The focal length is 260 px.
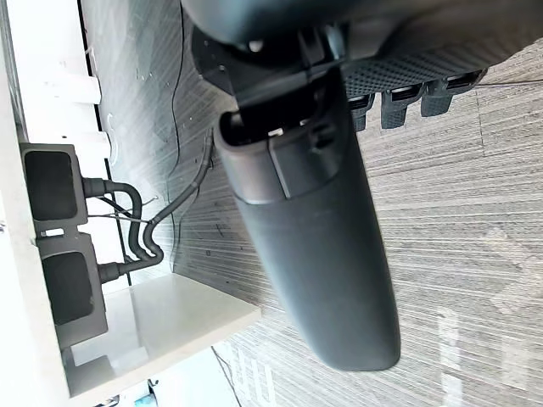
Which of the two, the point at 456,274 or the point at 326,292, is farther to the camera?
the point at 456,274

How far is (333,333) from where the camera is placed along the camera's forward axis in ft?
0.198

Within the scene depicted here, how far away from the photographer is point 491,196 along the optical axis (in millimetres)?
368

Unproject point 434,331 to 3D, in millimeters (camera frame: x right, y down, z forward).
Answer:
(283, 224, 456)

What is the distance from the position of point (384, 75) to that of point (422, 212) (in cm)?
43.8

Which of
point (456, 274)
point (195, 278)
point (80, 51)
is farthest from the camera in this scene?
point (80, 51)

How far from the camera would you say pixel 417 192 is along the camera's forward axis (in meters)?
0.437

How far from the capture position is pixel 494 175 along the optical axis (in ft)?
1.187

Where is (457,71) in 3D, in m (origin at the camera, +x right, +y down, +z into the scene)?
(0.046, -0.034, 0.064)

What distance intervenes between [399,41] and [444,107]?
0.080m

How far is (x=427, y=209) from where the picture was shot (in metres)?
0.432

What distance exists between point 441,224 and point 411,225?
46mm

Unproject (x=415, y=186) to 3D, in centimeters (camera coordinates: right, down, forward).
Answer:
(23.8, -3.5, 43.9)

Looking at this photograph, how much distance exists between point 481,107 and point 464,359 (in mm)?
407

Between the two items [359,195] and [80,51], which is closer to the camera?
[359,195]

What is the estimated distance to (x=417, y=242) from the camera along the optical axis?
17.73 inches

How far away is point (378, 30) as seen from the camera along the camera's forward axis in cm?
4.8

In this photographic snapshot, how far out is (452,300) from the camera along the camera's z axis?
42.9cm

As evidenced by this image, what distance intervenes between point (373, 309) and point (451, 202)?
0.433m

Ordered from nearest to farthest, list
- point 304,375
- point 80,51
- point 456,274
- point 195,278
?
point 456,274
point 304,375
point 195,278
point 80,51

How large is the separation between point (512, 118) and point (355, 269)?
43.2 centimetres

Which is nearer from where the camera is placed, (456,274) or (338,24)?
(338,24)

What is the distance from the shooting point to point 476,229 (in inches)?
15.35
